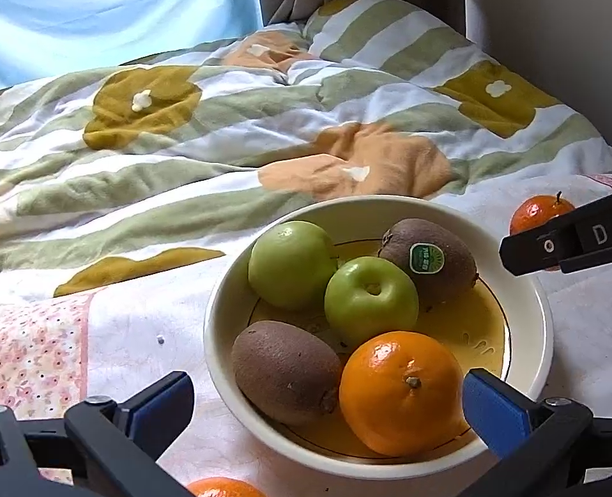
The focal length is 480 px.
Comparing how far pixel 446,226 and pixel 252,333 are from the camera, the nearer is pixel 252,333.
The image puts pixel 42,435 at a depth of 0.09 meters.
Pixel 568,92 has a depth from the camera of 0.99 meters.
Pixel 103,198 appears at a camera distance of 0.72 meters.
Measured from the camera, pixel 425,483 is 0.22 meters away.
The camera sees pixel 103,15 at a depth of 1.22 meters.
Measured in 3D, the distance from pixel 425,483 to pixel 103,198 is 0.67 meters.
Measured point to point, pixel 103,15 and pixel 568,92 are 1.31 meters apart.
